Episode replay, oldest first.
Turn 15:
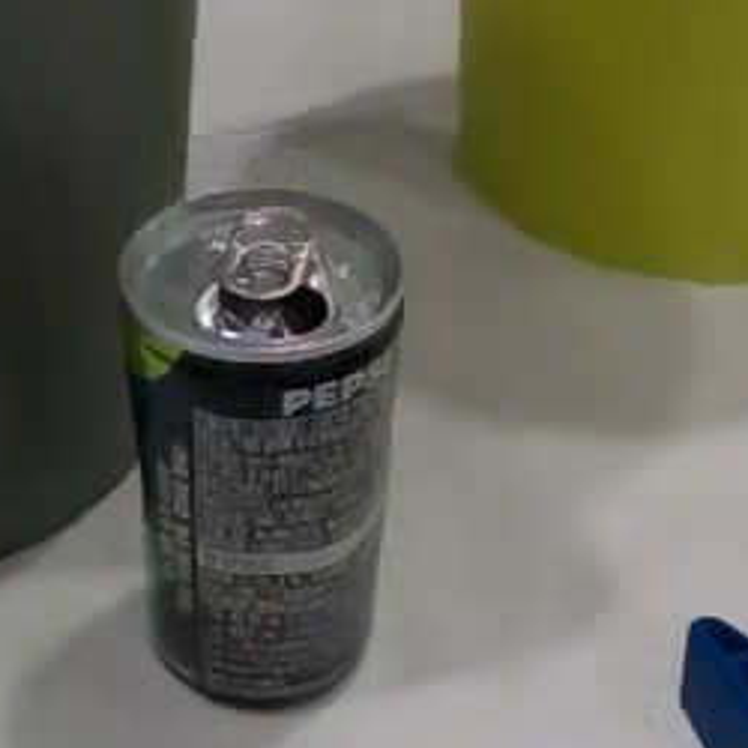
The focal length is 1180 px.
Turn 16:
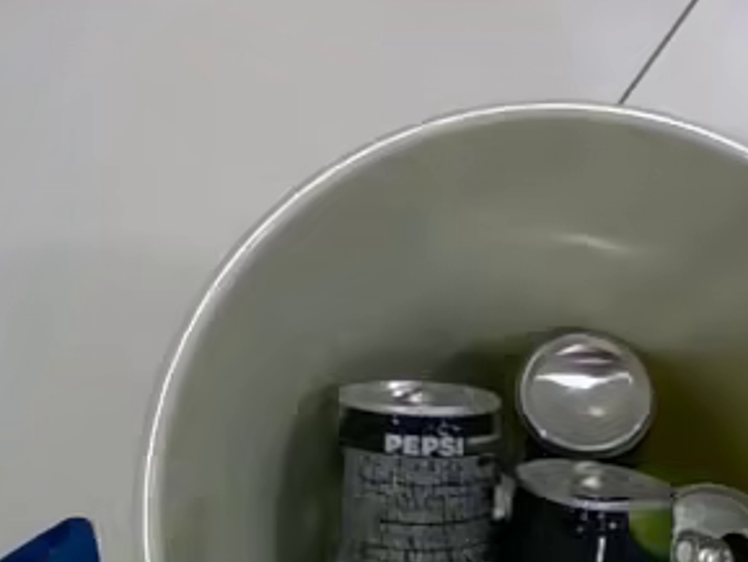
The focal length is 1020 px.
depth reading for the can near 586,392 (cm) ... 36.1
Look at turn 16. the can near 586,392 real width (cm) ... 4.8
